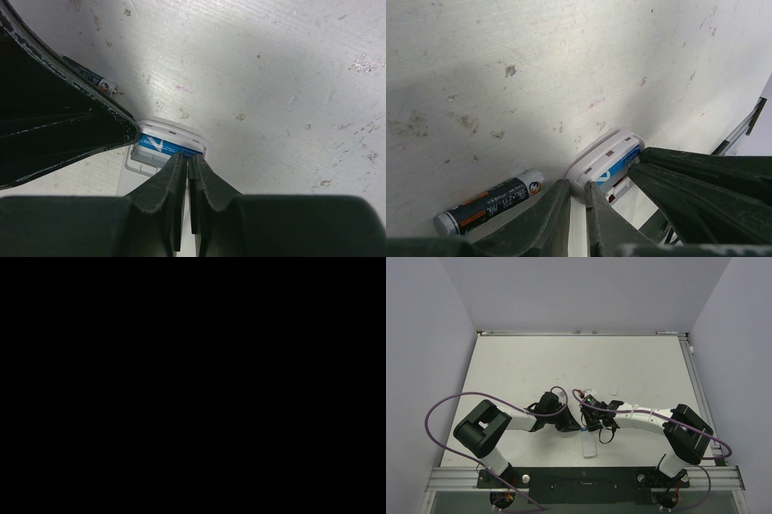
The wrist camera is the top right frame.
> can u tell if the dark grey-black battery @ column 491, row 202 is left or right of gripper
left
